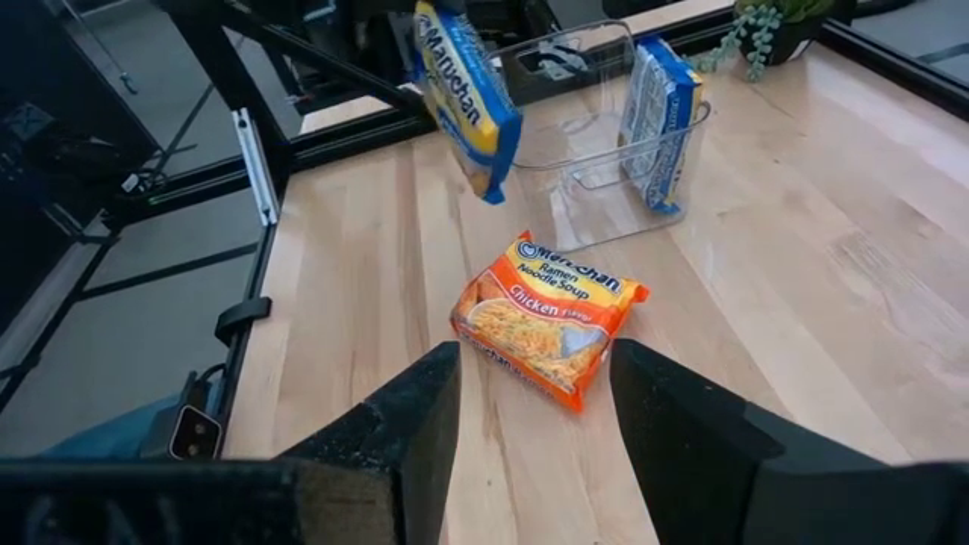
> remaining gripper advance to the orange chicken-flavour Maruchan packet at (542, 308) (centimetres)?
25.3cm in the pointing direction.
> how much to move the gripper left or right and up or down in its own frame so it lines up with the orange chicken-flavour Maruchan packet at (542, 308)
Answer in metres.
Move the gripper 0.032m to the right and 0.102m down.
